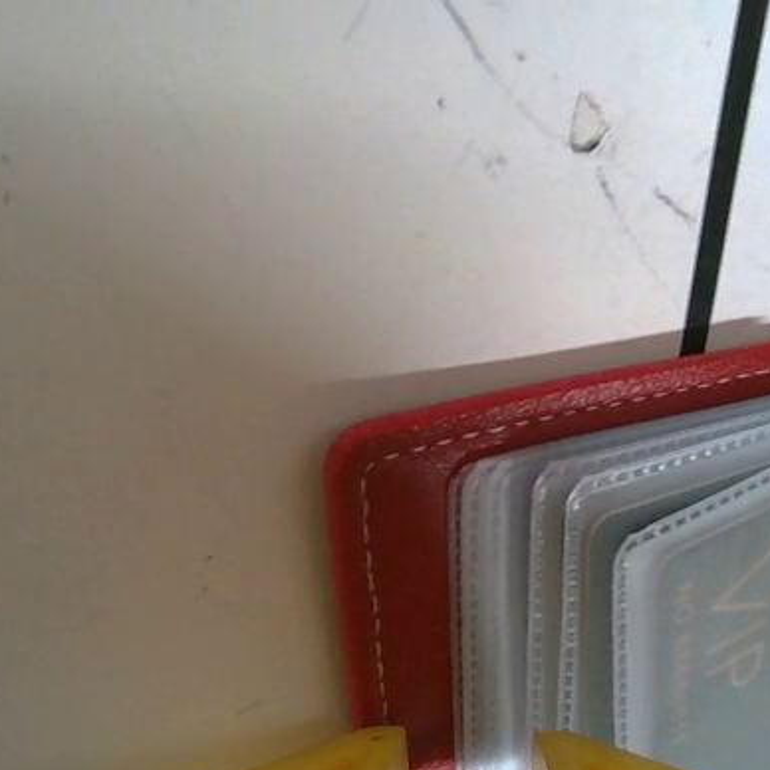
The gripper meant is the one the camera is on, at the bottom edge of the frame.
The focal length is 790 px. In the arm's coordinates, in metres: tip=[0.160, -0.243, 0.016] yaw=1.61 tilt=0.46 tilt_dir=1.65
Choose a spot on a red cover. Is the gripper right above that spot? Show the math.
Red cover: pixel (393, 465)
Where the gripper would land: (459, 749)
Error right in the image ≈ -0.007 m
Error up in the image ≈ 0.038 m
Image right, in the arm's axes = (cos(yaw), sin(yaw)) = (cos(1.61), sin(1.61)) = (-0.039, 0.999)
Image up, in the arm's axes = (-sin(yaw), cos(yaw)) = (-0.999, -0.039)
Move = error right * image right + error up * image up = -0.007 * (-0.039, 0.999) + 0.038 * (-0.999, -0.039) = (-0.038, -0.008) m
Goal = tip + move = (0.160, -0.243) + (-0.038, -0.008) = (0.122, -0.251) m
Distance to move = sqrt((-0.038)^2 + (-0.008)^2) = 0.039 m
Lined up (within 0.02 m)? 0.039 >= 0.02, so no
